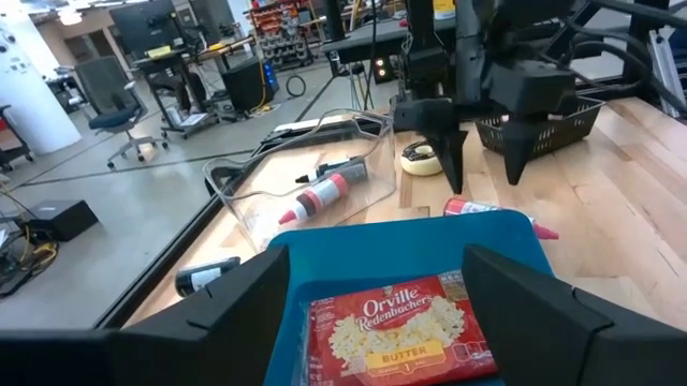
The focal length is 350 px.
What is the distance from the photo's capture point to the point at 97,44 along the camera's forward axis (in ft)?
15.608

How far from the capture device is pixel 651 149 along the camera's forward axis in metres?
0.462

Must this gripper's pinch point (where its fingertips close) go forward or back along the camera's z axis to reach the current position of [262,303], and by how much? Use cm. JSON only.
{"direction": "back", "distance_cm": 2.9}

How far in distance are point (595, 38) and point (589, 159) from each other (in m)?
0.491

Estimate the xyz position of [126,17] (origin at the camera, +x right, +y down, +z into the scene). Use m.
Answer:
(-2.343, -1.899, 3.654)

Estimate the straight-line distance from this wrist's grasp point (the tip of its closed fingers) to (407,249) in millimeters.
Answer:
255

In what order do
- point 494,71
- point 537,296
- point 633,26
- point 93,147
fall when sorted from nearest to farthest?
1. point 537,296
2. point 494,71
3. point 633,26
4. point 93,147

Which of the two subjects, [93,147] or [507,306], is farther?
[93,147]

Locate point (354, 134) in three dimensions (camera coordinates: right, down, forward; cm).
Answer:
(1.8, -13.3, 74.9)

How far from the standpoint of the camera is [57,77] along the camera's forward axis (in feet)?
15.264

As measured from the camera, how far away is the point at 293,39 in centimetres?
557.1

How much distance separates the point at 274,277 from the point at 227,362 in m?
0.028

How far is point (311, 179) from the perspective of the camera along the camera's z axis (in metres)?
0.576

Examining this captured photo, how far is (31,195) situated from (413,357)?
16.394 feet

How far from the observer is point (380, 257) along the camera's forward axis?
0.368m

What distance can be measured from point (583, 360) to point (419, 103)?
0.287 meters

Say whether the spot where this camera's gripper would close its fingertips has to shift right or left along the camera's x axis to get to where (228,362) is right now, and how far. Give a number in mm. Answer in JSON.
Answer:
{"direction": "left", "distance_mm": 32}

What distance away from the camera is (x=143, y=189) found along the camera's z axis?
10.637ft

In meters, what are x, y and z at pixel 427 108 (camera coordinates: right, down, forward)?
(0.074, -0.080, 0.318)

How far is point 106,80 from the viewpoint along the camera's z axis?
385.5 centimetres

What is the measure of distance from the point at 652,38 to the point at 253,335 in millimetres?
747

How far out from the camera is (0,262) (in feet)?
8.176

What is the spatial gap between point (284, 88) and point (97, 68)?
2.315 metres

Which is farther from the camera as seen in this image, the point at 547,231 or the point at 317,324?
the point at 547,231

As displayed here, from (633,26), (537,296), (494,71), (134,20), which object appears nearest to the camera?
(537,296)

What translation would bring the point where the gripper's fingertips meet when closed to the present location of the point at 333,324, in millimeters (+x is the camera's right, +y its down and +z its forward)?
(-22, 98, 206)
